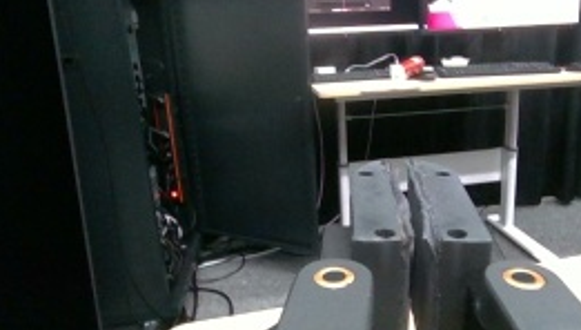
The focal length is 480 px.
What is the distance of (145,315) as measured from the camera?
1.541m

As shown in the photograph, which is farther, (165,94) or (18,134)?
(165,94)

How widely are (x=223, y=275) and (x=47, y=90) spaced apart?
99.7cm

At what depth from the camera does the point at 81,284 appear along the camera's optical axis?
1356mm

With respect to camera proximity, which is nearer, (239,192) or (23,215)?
(23,215)

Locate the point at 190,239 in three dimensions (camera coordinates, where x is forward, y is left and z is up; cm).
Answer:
(198.5, 39.0, -29.8)

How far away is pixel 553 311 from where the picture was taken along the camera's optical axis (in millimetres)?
60

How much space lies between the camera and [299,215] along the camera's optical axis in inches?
71.22

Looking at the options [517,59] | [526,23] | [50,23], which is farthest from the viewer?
[517,59]

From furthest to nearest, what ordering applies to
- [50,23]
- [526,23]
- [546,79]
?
[526,23] > [546,79] > [50,23]

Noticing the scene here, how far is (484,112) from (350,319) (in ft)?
7.365

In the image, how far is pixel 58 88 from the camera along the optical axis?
121.4cm

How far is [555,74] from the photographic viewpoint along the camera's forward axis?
155.9 cm

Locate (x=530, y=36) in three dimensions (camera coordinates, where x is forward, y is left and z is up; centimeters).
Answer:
(201.3, -105.5, 56.4)

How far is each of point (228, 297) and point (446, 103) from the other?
1.210 meters

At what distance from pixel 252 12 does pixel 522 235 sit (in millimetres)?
1398

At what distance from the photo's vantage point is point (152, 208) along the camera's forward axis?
146.8cm

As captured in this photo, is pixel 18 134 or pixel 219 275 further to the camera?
pixel 219 275

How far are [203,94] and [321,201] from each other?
0.672 meters

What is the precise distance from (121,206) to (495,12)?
148.9 centimetres

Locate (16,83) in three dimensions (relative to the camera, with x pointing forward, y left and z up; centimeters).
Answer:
(118.2, 61.2, 18.3)

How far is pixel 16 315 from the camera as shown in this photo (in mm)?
1310

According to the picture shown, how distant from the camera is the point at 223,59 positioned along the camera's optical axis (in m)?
1.806
